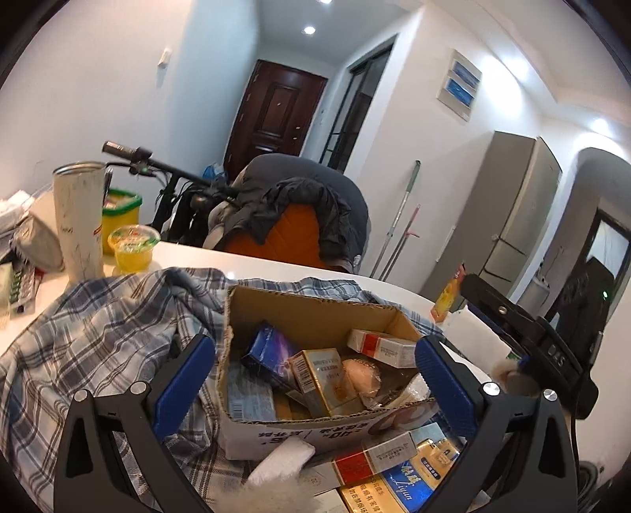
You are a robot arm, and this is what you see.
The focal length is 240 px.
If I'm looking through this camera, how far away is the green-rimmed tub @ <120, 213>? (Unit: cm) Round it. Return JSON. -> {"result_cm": 28}
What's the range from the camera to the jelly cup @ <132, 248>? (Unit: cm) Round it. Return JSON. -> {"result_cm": 27}
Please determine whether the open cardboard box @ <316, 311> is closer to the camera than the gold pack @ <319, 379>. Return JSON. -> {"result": false}
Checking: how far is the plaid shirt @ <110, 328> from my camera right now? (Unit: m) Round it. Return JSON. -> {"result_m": 0.19}
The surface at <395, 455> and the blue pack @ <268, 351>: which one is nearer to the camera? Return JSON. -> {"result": "surface at <395, 455>"}
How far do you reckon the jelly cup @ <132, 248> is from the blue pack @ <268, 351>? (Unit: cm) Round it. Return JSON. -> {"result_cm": 24}
